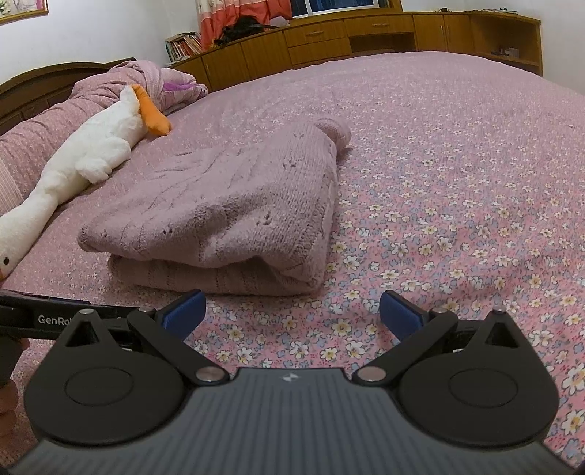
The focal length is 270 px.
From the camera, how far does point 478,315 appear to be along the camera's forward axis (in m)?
0.13

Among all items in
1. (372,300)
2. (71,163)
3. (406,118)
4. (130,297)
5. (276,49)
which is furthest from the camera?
(276,49)

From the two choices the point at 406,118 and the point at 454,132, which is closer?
the point at 454,132

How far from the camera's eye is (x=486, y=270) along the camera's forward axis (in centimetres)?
14.1

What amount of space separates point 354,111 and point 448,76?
37.9 cm

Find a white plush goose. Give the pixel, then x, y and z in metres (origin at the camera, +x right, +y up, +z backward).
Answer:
(84, 157), at (-0.552, 0.182, -0.552)

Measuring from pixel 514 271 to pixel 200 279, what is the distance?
0.736 ft

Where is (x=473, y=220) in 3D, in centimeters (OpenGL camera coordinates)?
(13.6, 0.5, -17.7)

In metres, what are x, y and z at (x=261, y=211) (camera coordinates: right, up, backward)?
(-0.020, 0.010, -0.172)

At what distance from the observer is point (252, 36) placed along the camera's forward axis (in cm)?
190.4

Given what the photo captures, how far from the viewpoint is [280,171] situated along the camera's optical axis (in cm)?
18.6

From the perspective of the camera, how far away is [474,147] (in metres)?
0.27

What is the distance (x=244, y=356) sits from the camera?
0.15 meters

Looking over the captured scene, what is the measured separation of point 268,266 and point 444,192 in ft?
0.53

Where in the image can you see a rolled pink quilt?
(50, 133)

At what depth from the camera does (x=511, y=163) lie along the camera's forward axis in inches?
8.81

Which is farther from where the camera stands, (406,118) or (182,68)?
(182,68)

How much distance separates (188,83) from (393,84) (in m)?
1.26

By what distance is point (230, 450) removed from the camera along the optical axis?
3.4cm
